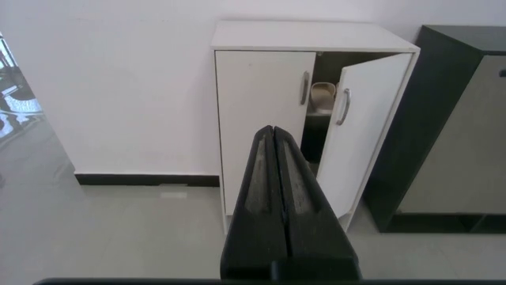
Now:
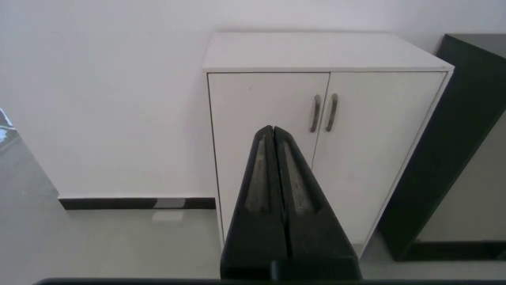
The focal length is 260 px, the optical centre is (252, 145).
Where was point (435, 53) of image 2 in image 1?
[413, 42]
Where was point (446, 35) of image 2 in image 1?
[423, 26]
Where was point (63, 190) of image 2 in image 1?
[79, 166]
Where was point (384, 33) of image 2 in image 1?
[368, 24]
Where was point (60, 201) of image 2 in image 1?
[76, 176]
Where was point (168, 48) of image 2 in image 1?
[178, 35]
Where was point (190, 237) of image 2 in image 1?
[195, 210]
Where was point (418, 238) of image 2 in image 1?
[399, 209]
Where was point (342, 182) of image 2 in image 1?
[330, 154]
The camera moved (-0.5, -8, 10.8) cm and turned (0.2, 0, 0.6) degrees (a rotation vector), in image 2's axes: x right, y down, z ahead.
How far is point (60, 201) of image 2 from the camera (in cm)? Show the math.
In image 1: (76, 176)
Lens distortion: small
Without the rotation = (76, 176) rotated by (-0.2, 0, -0.6) degrees = (76, 179)
Parallax in y = 179 - 201 = -22 px
Pixels from centre = 179 - 145 = 34 px
Depth = (focal length · move down - pixels from centre · move ahead) / parallax = (260 · (-8) - 34 · 10.8) / (-22) = (-2080 - 367.2) / (-22) = -2447.2 / (-22) = 111.2 cm
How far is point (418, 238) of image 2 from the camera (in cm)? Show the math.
In image 1: (399, 209)
Lens distortion: small
Without the rotation = (399, 209) rotated by (-0.2, 0, -0.6) degrees = (400, 208)
Parallax in y = 208 - 238 = -30 px
Pixels from centre = 208 - 145 = 63 px
Depth = (focal length · move down - pixels from centre · move ahead) / parallax = (260 · (-8) - 63 · 10.8) / (-30) = (-2080 - 680.4) / (-30) = -2760.4 / (-30) = 92.0 cm
